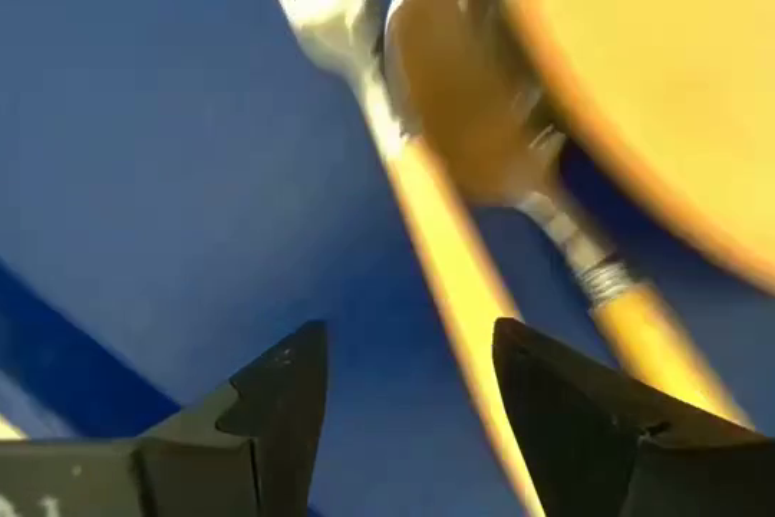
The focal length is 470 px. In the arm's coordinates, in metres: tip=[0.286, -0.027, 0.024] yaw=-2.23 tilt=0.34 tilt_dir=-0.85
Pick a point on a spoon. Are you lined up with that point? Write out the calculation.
Spoon: pixel (471, 137)
Where the gripper would land: (395, 324)
Offset right in the picture ≈ 0.020 m
Offset up in the picture ≈ 0.053 m
Picture right, in the arm's axes = (cos(yaw), sin(yaw)) = (cos(-2.23), sin(-2.23)) = (-0.612, -0.790)
Picture up, in the arm's axes = (-sin(yaw), cos(yaw)) = (0.790, -0.612)
Move = offset right * picture right + offset up * picture up = 0.020 * (-0.612, -0.790) + 0.053 * (0.790, -0.612) = (0.030, -0.048) m
Goal = tip + move = (0.286, -0.027) + (0.030, -0.048) = (0.316, -0.075) m
Length of the move = sqrt(0.030^2 + (-0.048)^2) = 0.057 m
Lined up (within 0.02 m)? 0.057 >= 0.02, so no
